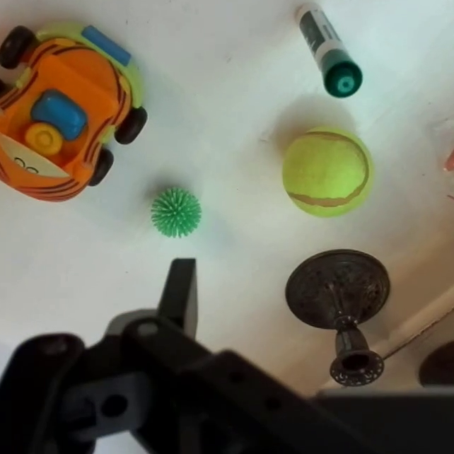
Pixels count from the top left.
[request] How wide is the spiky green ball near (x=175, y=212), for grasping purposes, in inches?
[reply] A gripper closing on the spiky green ball near (x=175, y=212) needs an opening of about 1.5in.
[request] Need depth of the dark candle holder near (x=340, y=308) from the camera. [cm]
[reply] The camera is separated from the dark candle holder near (x=340, y=308) by 44.1cm.
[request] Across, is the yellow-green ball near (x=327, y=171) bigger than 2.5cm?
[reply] Yes
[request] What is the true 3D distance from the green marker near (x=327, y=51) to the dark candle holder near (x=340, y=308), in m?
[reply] Going straight from the green marker near (x=327, y=51) to the dark candle holder near (x=340, y=308) covers 0.253m.
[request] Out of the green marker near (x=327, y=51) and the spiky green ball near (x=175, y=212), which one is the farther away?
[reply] Of the green marker near (x=327, y=51) and the spiky green ball near (x=175, y=212), the one with the larger depth is the spiky green ball.
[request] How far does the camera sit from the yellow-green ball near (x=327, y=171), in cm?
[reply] The camera is separated from the yellow-green ball near (x=327, y=171) by 33.0cm.
